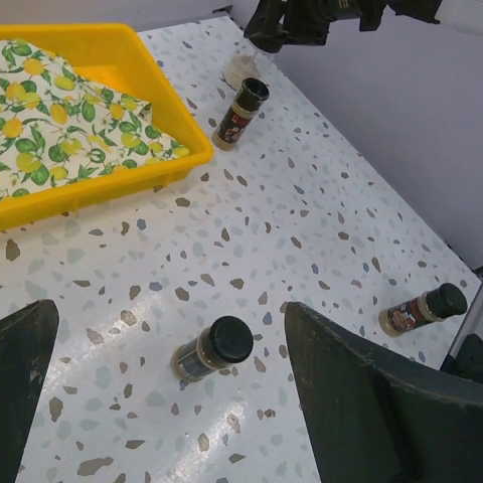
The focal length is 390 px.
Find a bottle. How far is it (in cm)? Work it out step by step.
Position in the image: (445, 301)
Edges: (379, 323), (463, 295)
Size in the image = sqrt((463 - 379)**2 + (323 - 295)**2) = 89 px
Actual size ~ 11.0 cm
Distance = focal length * actual size / size in the image = 390 * 11.0 / 89 = 48.2 cm
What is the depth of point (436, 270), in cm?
65.9
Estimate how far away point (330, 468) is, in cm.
10.1
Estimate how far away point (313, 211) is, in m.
0.61
